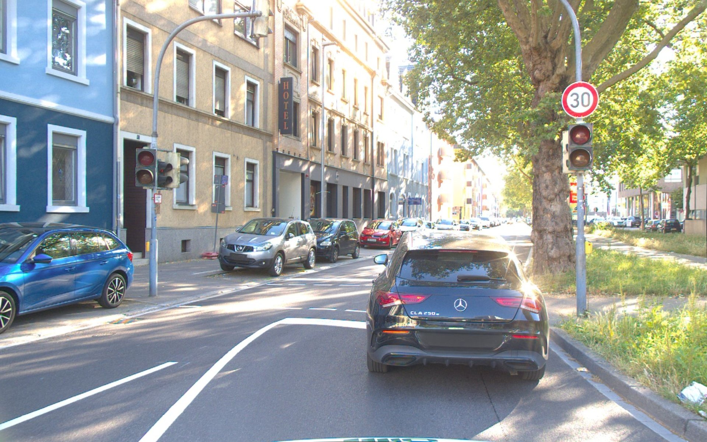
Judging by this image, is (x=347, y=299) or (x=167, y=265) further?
(x=167, y=265)

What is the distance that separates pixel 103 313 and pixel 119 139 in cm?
802

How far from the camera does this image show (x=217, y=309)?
10.9m

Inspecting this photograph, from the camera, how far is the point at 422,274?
5334 millimetres

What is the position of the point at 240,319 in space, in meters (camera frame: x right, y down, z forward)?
(-1.95, 1.59, 9.75)

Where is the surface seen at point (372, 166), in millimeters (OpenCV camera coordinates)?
(998, -3547, 43628)

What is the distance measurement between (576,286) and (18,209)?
13043 millimetres

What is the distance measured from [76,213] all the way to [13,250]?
18.4 feet

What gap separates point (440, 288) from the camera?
527cm

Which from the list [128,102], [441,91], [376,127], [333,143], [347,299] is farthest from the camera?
[376,127]

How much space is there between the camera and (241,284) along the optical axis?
1517 centimetres

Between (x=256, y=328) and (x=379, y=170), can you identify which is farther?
(x=379, y=170)

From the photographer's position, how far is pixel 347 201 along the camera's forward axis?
3798 cm

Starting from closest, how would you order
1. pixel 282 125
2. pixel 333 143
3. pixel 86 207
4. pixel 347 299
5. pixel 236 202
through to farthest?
pixel 347 299 → pixel 86 207 → pixel 236 202 → pixel 282 125 → pixel 333 143

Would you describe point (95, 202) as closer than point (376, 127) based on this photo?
Yes

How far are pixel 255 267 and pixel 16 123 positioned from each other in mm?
6775

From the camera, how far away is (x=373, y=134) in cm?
4372

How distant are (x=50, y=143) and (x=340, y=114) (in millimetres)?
22762

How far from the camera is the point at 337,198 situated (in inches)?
1416

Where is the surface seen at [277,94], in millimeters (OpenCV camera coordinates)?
(-3784, -5443, 27661)

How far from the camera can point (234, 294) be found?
13.3 meters

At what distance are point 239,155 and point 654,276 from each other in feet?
53.4

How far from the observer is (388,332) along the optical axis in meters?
5.11
